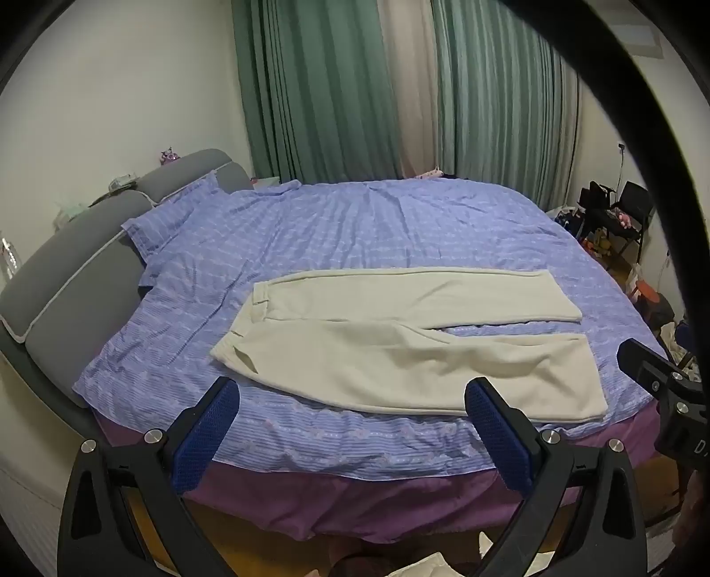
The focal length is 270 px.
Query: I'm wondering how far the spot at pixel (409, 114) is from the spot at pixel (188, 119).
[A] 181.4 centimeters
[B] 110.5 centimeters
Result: A
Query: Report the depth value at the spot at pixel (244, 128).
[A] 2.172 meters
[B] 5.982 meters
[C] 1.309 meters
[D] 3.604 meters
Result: A
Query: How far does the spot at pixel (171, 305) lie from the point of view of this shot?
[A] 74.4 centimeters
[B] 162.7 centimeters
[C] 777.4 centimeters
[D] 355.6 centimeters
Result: A
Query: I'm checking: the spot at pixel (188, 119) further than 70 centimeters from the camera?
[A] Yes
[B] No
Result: A
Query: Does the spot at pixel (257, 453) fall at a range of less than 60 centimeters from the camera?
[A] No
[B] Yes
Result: B
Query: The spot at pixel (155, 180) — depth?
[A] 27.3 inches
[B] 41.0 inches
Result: B
